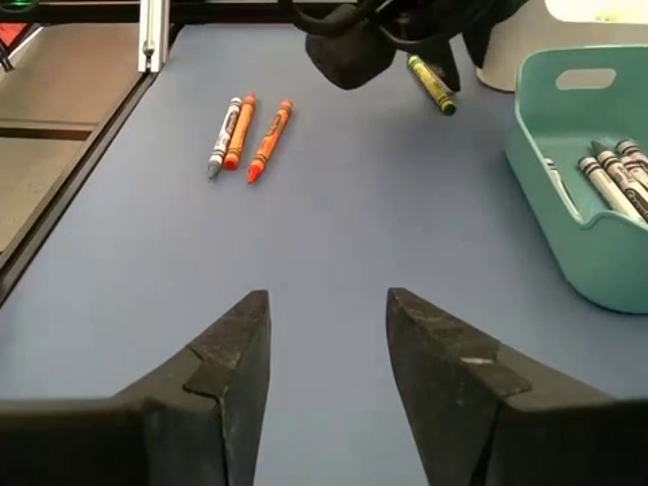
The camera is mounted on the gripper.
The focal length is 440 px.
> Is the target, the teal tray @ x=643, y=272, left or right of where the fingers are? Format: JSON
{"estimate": "right"}
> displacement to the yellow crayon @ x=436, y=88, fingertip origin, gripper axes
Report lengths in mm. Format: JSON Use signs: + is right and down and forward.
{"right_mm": 103, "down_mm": -48, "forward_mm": 254}
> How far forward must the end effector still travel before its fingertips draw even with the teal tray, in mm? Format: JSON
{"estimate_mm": 64}
